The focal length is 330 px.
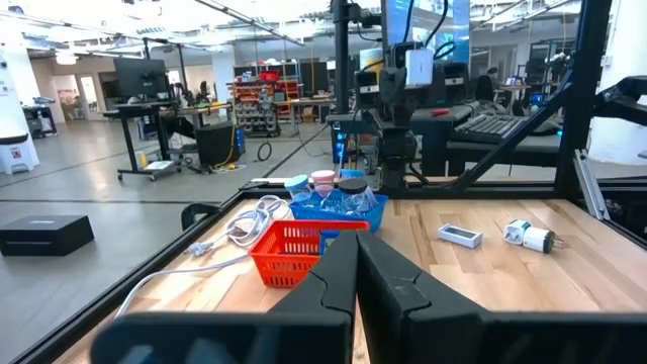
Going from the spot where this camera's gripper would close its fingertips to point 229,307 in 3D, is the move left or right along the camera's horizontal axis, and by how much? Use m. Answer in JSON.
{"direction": "left", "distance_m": 0.130}

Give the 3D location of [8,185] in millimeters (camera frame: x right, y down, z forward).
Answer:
(-3911, 5, 3990)

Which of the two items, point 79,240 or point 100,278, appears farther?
point 79,240

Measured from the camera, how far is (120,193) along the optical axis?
354.5cm

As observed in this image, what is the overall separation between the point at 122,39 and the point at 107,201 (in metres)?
2.89

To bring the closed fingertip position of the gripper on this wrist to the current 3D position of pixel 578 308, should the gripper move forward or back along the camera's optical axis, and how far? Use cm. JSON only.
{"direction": "forward", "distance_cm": 26.1}

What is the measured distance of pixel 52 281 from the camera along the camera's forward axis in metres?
2.00

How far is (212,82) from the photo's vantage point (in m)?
5.02

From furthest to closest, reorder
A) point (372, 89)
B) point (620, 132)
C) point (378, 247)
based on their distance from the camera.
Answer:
point (620, 132) → point (372, 89) → point (378, 247)

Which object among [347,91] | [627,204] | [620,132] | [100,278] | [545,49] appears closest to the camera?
[627,204]

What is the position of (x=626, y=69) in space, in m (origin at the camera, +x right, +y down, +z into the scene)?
(2.952, -1.141, 3.193)

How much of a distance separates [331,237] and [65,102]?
6413 millimetres

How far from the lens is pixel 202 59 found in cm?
491.4

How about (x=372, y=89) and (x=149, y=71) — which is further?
(x=149, y=71)

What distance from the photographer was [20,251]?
235.8cm

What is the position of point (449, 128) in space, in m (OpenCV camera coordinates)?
(0.380, -0.174, 1.010)

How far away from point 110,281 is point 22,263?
82.6 centimetres

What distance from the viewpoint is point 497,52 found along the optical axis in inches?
173.46

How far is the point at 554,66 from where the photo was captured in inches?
167.85

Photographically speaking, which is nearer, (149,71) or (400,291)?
(400,291)

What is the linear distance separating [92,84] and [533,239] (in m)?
6.30

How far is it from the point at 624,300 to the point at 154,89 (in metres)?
4.11

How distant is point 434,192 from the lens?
2.411 ft

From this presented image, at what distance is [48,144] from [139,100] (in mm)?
3066

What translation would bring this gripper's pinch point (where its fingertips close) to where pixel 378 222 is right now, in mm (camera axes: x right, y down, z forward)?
(84, 49, 480)

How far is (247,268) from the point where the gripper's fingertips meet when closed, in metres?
0.42

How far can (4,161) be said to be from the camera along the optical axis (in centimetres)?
421.5
